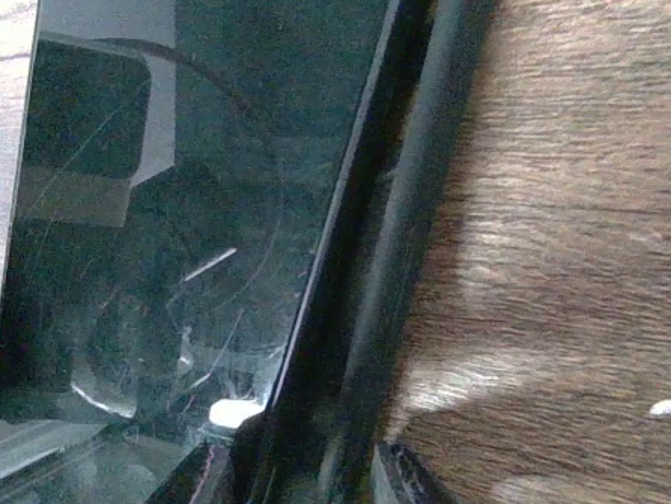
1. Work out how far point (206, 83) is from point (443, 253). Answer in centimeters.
4.6cm
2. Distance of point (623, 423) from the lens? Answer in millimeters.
78mm
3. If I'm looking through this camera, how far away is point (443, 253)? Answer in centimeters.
9.0cm
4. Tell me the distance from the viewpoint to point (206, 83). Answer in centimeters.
9.3cm
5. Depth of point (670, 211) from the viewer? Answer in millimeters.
74mm
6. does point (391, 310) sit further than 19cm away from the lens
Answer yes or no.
No
